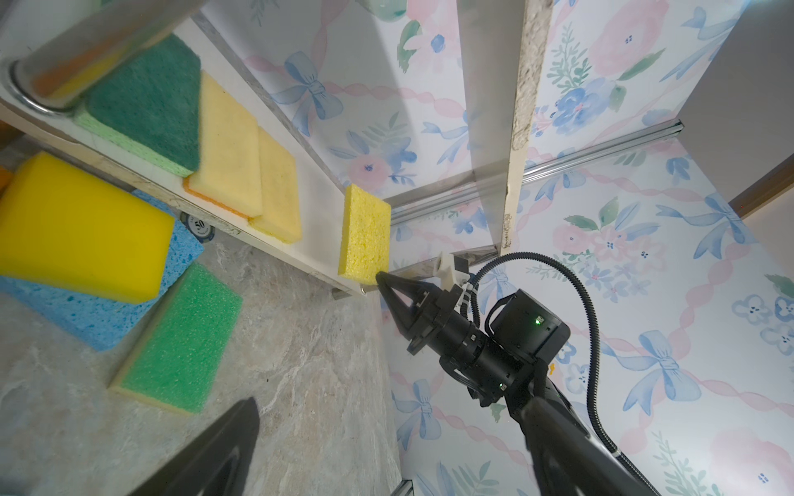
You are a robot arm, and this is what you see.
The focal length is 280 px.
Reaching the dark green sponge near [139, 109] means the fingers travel 6.8 in left, 3.4 in up and 6.2 in forward.
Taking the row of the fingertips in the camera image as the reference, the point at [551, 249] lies above it.
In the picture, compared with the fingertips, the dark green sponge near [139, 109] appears higher.
